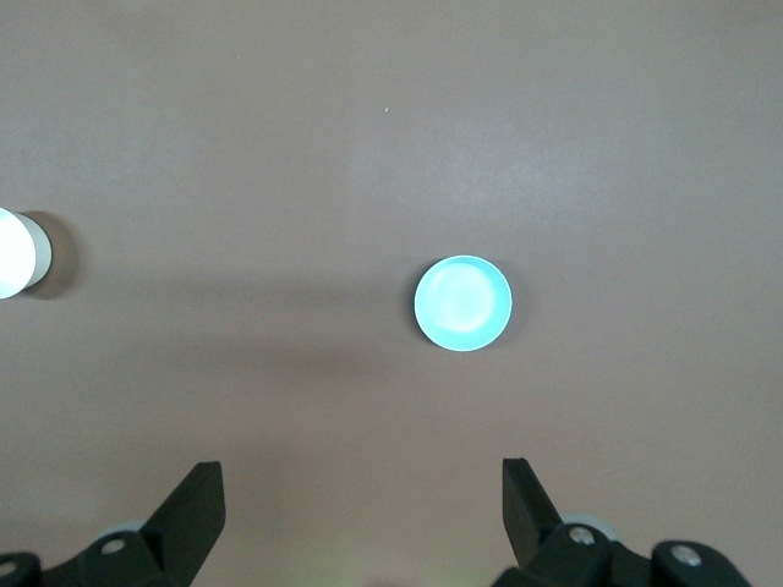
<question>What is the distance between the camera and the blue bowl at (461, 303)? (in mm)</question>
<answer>approx. 626 millimetres</answer>
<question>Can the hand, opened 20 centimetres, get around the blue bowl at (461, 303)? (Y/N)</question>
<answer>Y</answer>
